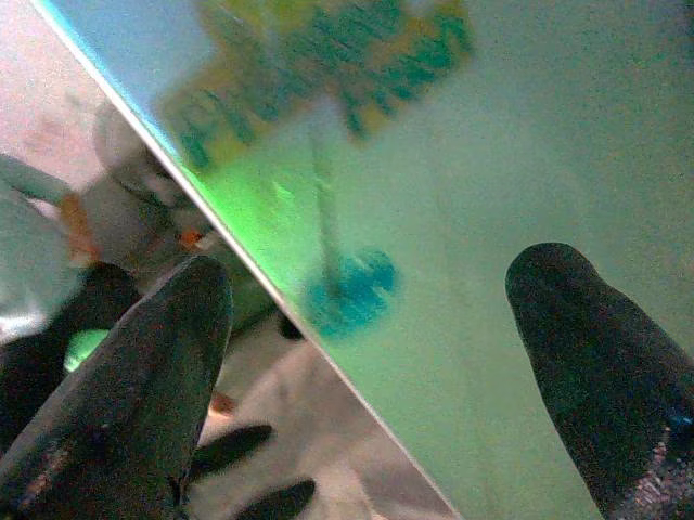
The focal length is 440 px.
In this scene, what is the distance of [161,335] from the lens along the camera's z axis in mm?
69

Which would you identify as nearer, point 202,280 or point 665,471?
point 665,471

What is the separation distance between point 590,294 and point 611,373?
0.048 ft

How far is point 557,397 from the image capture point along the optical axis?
8.2 centimetres

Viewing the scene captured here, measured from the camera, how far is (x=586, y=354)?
7.3 centimetres

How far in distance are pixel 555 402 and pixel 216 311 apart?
68 millimetres

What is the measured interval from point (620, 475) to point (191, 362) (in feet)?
0.227

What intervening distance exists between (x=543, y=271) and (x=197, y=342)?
0.220ft

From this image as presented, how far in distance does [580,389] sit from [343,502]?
3.056ft

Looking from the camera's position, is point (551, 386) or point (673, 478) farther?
point (551, 386)

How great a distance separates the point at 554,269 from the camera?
8.5cm

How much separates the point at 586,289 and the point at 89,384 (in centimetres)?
8.0

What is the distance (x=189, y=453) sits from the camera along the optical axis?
0.075m

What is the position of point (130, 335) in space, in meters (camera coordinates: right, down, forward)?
(-0.034, 0.012, 0.068)

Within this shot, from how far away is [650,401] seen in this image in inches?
2.37

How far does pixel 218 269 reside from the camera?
9.6 cm

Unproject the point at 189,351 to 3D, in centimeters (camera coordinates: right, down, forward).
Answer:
(-2.7, 1.6, 7.4)

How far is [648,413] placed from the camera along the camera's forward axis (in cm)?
6.0

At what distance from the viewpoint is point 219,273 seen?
0.095m

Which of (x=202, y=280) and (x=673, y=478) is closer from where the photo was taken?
(x=673, y=478)

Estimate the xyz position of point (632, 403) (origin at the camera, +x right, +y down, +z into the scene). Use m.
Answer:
(0.041, 0.021, 0.063)
